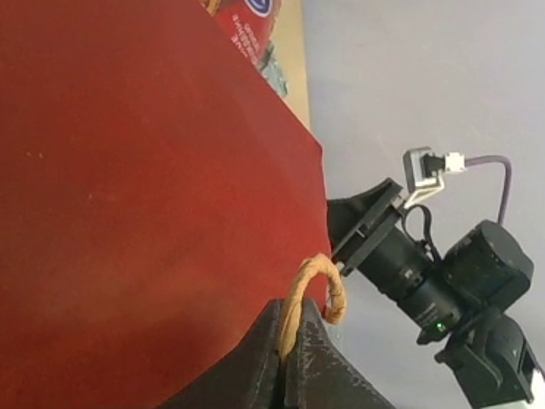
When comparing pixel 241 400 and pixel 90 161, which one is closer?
pixel 241 400

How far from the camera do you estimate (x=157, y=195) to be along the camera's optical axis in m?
0.16

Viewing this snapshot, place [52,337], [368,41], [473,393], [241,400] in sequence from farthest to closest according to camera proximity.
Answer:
[368,41]
[473,393]
[52,337]
[241,400]

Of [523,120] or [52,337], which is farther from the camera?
[523,120]

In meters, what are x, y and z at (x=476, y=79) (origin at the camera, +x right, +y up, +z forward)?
(0.261, 0.159, 0.709)

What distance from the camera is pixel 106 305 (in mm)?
138

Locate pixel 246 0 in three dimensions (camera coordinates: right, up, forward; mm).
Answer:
(-21, 175, 495)

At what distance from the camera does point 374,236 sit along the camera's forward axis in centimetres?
51.6

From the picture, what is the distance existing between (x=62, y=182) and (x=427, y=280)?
43.4 cm

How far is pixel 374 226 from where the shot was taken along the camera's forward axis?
0.52m

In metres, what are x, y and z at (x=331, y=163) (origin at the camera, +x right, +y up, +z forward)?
(0.090, 0.062, 0.858)

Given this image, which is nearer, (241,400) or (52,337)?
(241,400)

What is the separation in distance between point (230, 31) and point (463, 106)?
14.89 inches

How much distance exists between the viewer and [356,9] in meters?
0.75

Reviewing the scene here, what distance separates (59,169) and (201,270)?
0.155 ft

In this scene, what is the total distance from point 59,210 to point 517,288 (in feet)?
1.46

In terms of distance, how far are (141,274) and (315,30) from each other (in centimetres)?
68.9

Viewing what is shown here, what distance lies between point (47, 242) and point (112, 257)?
0.055 ft

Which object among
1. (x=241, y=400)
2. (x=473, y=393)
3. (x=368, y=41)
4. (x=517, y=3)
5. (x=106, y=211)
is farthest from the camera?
(x=368, y=41)

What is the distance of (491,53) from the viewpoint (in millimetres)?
687

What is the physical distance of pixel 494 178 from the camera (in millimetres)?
747

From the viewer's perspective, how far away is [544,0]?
0.64 metres

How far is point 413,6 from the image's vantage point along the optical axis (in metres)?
0.71
